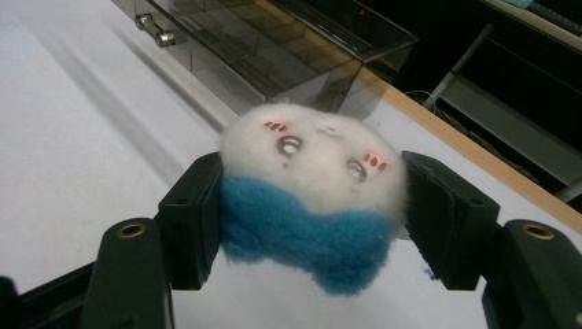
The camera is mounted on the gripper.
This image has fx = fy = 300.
Prompt: What's the minimum gripper opening that fits around the plush toy @ (312, 195)?
(1) 94 mm (2) 55 mm (3) 162 mm
Response: (2) 55 mm

Prompt: I'd like the distance from the camera to the plush toy @ (312, 195).
(1) 123 mm (2) 200 mm (3) 76 mm (4) 325 mm
Response: (3) 76 mm

